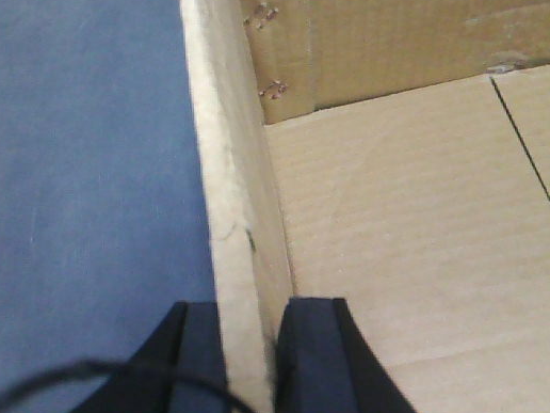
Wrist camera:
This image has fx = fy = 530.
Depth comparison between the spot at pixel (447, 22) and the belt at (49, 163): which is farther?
The belt at (49, 163) is the farther one.
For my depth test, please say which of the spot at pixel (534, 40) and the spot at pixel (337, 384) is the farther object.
The spot at pixel (534, 40) sits farther back.
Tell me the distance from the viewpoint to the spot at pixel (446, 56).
Close to 317 millimeters.
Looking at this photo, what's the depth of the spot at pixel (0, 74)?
Depth: 590 millimeters.
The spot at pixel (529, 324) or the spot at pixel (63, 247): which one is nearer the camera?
The spot at pixel (529, 324), I think.
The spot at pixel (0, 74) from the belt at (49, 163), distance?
Around 154 millimeters.
